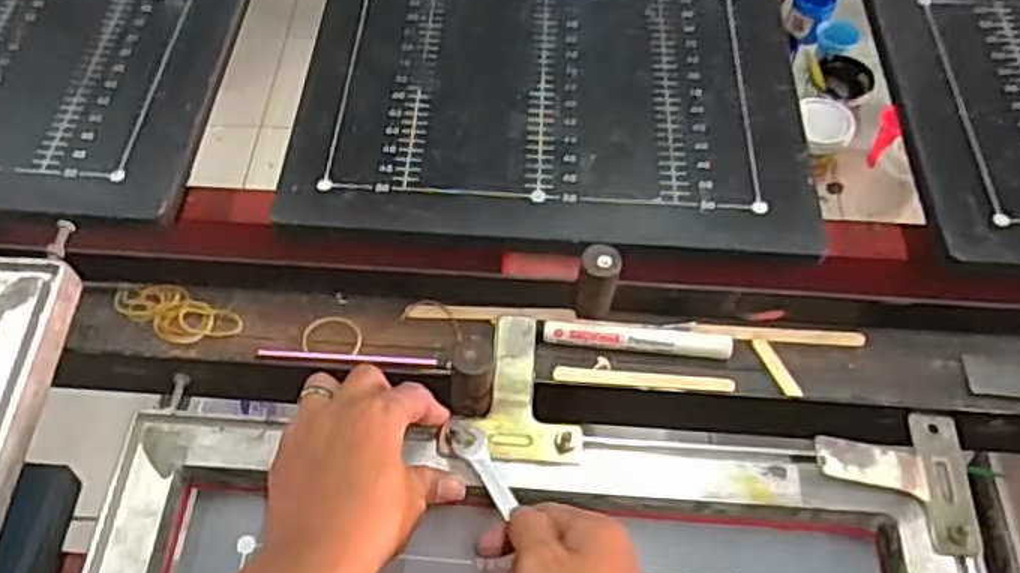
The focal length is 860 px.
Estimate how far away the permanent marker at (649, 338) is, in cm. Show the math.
Edge pixels: (541, 330), (733, 348)
Actual size across the line of sight ≈ 12.3 cm
Apparent size = √((733 - 541)² + (348 - 330)²) = 193 px
Depth = focal length × actual size / apparent size = 860 × 12.3 / 193 = 54.8 cm
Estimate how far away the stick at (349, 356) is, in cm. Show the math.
Edge pixels: (255, 353), (444, 363)
Actual size across the line of sight ≈ 12.2 cm
Apparent size = √((444 - 255)² + (363 - 353)²) = 189 px
Depth = focal length × actual size / apparent size = 860 × 12.2 / 189 = 55.5 cm
